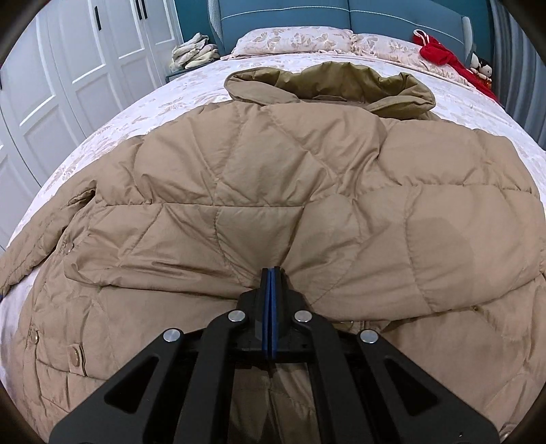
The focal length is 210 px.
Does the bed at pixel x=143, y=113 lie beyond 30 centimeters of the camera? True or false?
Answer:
True.
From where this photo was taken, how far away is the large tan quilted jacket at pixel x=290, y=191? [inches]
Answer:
Approx. 4.6 inches.
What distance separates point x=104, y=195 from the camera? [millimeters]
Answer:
Approx. 131 millimeters.
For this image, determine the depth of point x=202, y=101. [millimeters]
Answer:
Approx. 360 millimeters.
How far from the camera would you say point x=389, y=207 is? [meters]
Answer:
Approx. 0.097 meters.
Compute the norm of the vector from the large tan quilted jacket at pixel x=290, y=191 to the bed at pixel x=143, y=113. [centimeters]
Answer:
Approx. 51.5 centimeters.
